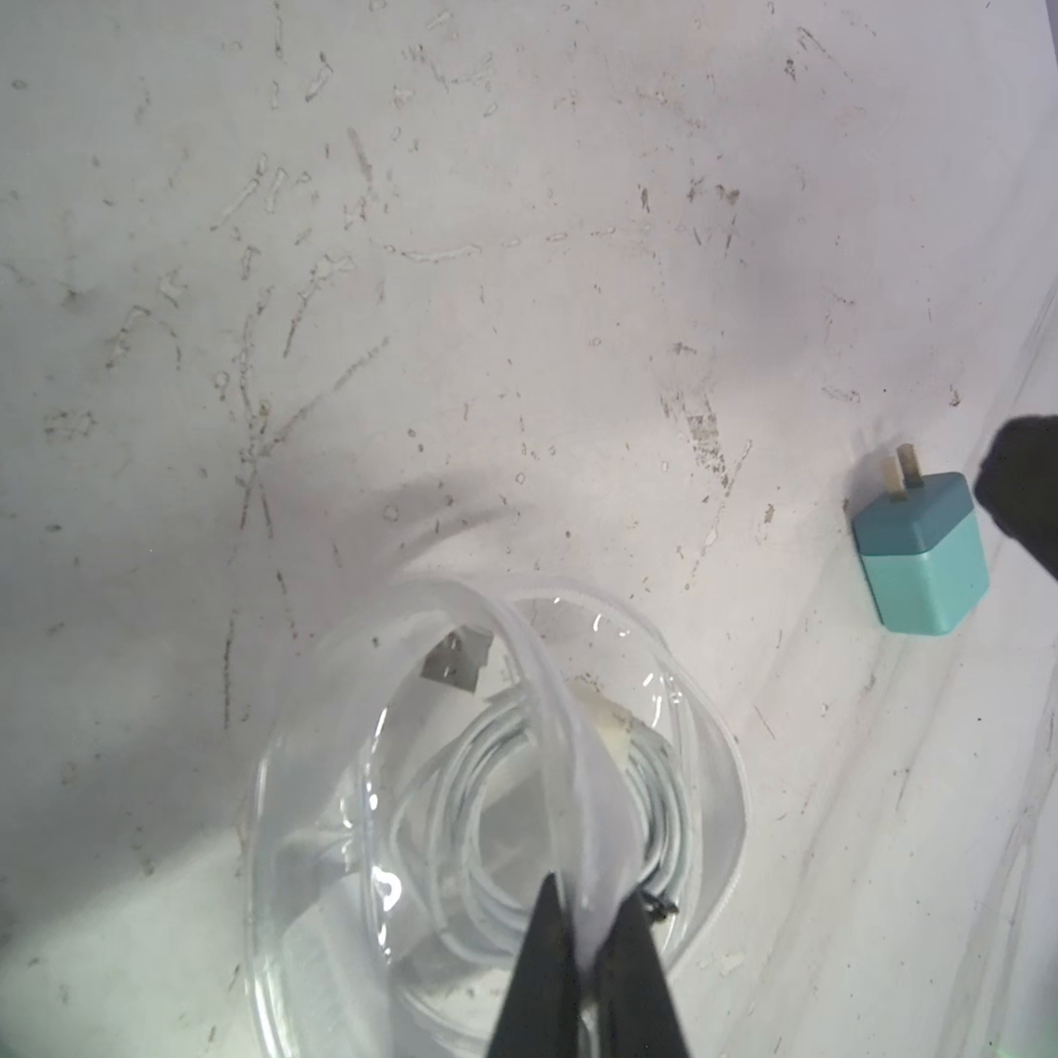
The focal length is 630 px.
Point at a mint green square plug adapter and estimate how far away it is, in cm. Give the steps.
Position in the image: (918, 534)
Endpoints: (896, 455), (945, 633)
Span in pixels = √((945 - 896)² + (633 - 455)²) = 185 px
Real span ≈ 6.4 cm
Depth = focal length × real span / span in pixels = 630 × 6.4 / 185 = 21.8 cm
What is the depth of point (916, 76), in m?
0.28
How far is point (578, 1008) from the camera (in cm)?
6.8
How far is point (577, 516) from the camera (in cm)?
17.2
